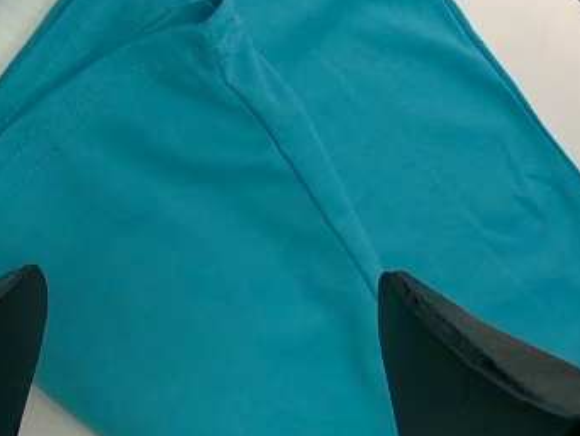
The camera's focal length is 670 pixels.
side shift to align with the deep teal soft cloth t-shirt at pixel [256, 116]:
0.012 m to the right
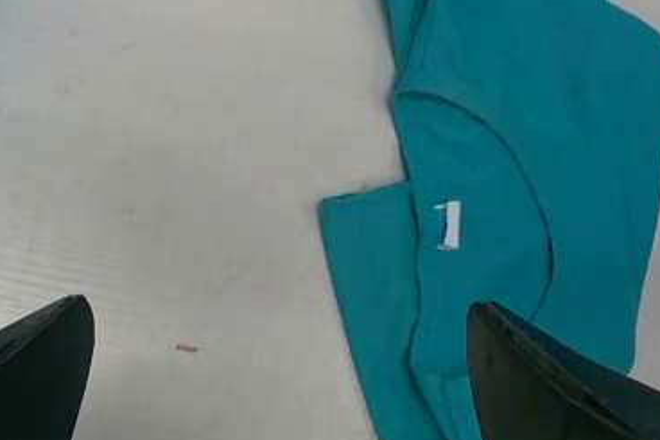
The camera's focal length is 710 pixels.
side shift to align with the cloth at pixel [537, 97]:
0.139 m to the right
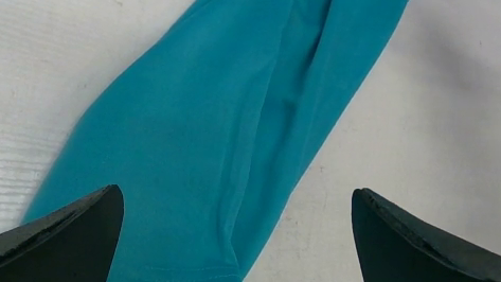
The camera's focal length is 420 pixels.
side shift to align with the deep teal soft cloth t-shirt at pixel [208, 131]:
0.026 m to the left
